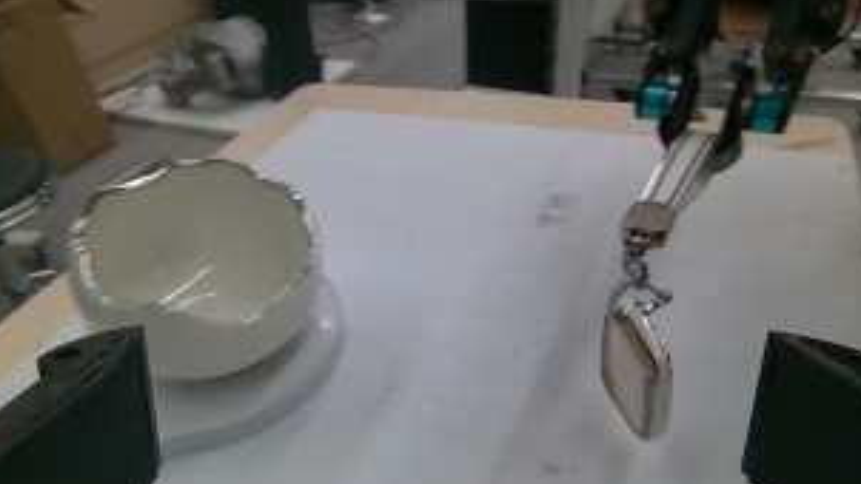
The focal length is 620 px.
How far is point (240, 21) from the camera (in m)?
2.221
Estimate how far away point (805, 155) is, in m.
0.513
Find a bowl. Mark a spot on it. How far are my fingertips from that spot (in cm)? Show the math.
Where the fingertips would meet: pixel (440, 360), depth ≈ 11.4 cm
Bowl: pixel (192, 234), depth ≈ 37.9 cm
Forward = object depth − fingertip depth = 37.9 − 11.4 = 26.5 cm
Right of the fingertips ≈ -13.0 cm
Down from the fingertips ≈ -5.9 cm
Straight-line distance = √(forward² + right² + down²) = √(26.5² + (-13.0)² + (-5.9)²) = 30.1 cm
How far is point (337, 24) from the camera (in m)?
2.970
